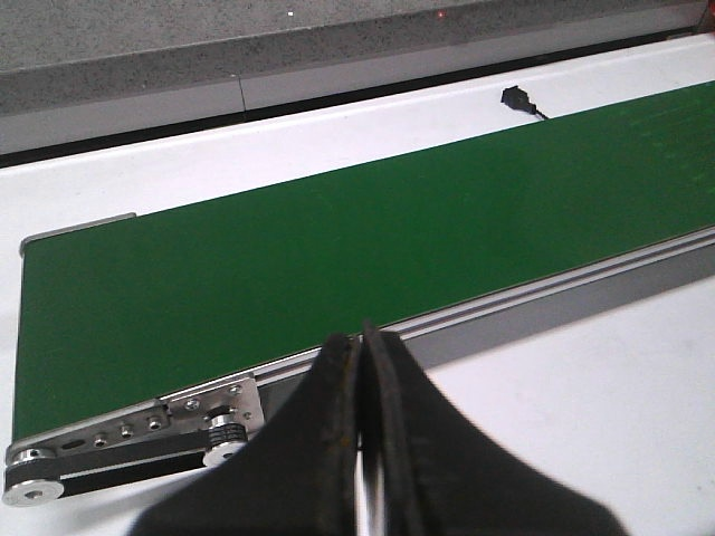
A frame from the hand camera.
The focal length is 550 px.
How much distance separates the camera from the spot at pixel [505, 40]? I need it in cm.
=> ~61.8 centimetres
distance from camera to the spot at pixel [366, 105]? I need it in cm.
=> ~60.5 centimetres
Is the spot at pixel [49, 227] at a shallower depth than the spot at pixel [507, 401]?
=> Nope
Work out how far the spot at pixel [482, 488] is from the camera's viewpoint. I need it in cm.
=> ~6.2 centimetres
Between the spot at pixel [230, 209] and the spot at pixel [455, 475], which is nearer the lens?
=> The spot at pixel [455, 475]
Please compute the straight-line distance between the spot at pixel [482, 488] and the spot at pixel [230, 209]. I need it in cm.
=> ~36.1 centimetres
